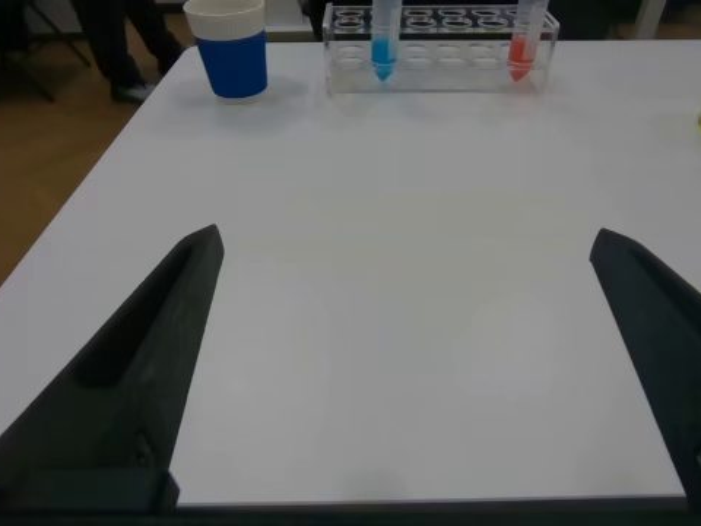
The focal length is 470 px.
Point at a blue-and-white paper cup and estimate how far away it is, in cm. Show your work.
Position in the image: (227, 21)
Endpoints: (199, 50), (265, 47)
Size in the image = √((265 − 199)² + (50 − 47)²) = 66 px
Physical size ≈ 6.3 cm
Depth = focal length × physical size ÷ size in the image = 470 × 6.3 ÷ 66 = 44.9 cm
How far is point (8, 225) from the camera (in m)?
1.483
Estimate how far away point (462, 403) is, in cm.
24.7
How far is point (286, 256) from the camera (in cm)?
32.8
